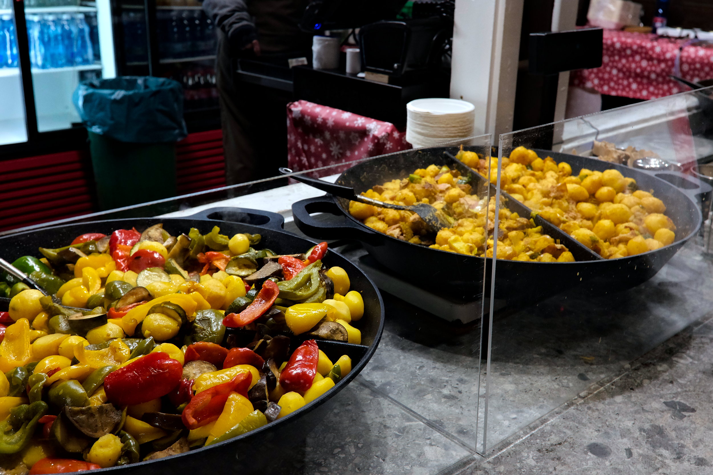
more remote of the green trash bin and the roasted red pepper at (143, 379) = The green trash bin.
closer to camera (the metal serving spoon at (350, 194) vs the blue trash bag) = The metal serving spoon.
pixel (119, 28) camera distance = 14.6 feet.
